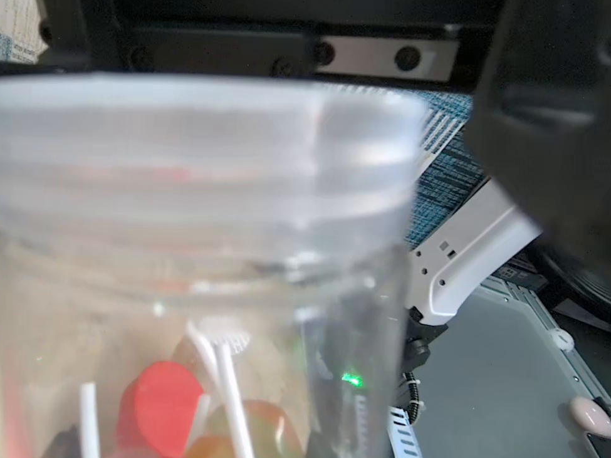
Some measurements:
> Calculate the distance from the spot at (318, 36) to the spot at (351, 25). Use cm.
Around 0.7 centimetres, point to point.
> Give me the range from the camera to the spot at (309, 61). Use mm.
Estimated at 105 millimetres.
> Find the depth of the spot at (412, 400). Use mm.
It's roughly 577 millimetres from the lens.
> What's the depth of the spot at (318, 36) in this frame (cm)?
Roughly 10.3 centimetres.
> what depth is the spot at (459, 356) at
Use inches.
28.1 inches or so.
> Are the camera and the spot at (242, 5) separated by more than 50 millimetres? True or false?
True
